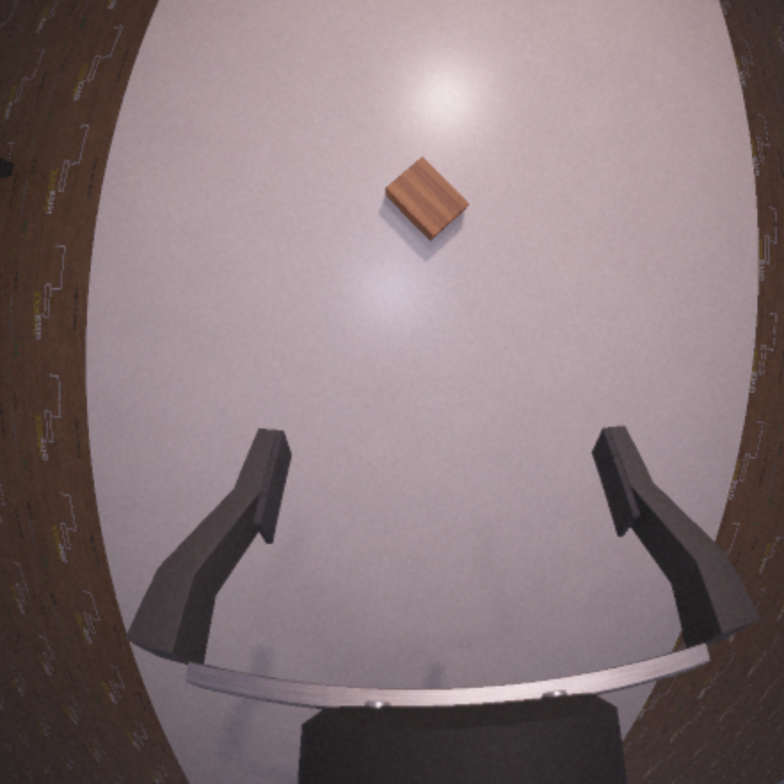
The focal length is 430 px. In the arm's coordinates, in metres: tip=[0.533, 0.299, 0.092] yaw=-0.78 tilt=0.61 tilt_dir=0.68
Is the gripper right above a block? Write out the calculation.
Block: at (425, 198)
Spot straight below the gripper: (409, 373)
Error right in the picture ≈ 0.009 m
Error up in the picture ≈ 0.126 m
Picture right, in the arm's axes = (cos(yaw), sin(yaw)) = (cos(-0.78), sin(-0.78)) = (0.711, -0.703)
Picture up, in the arm's axes = (-sin(yaw), cos(yaw)) = (0.703, 0.711)
Move = error right × picture right + error up × picture up = 0.009 × (0.711, -0.703) + 0.126 × (0.703, 0.711) = (0.095, 0.083) m
Target = tip + move = (0.533, 0.299) + (0.095, 0.083) = (0.628, 0.382) m
Length of the move = √(0.095² + 0.083²) = 0.126 m
Lined up (within 0.02 m)? 0.126 ≥ 0.02, so no
